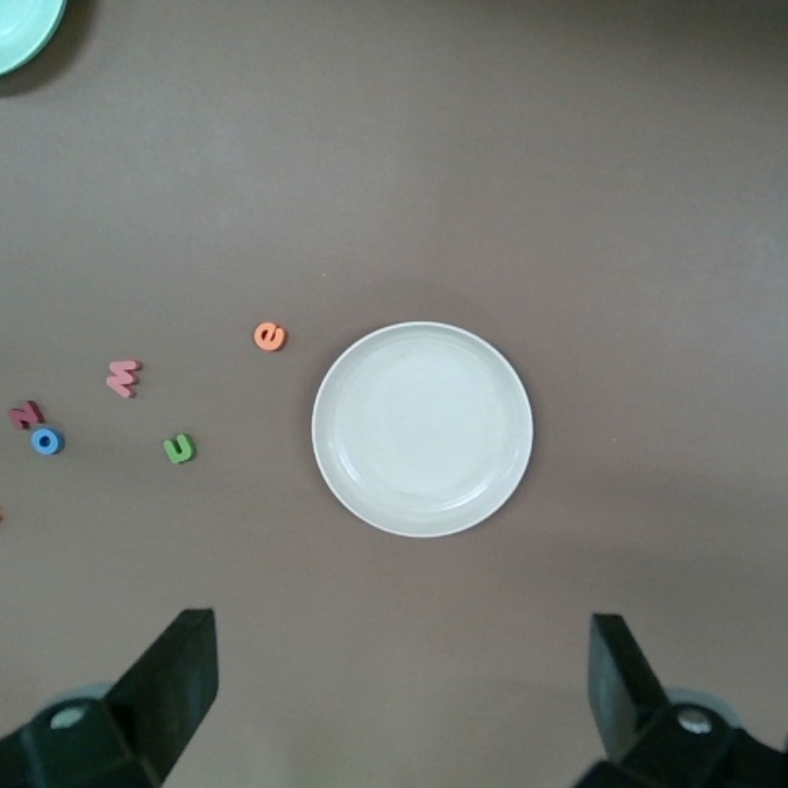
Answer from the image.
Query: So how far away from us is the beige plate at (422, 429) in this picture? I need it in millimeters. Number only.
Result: 591
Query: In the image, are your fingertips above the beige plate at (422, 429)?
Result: No
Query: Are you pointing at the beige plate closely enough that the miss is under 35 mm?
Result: Yes
